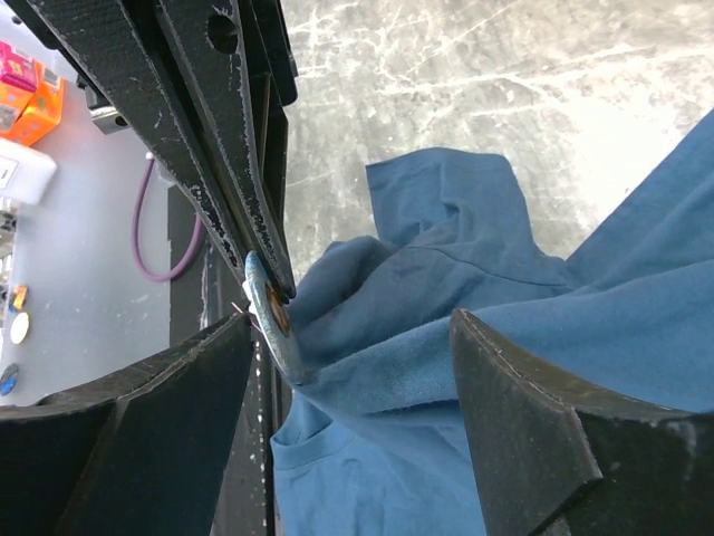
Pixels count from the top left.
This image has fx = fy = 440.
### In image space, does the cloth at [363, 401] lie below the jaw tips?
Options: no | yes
yes

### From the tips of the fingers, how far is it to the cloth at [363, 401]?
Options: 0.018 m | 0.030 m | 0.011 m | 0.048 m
0.048 m

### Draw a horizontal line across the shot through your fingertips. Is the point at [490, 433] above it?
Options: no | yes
no

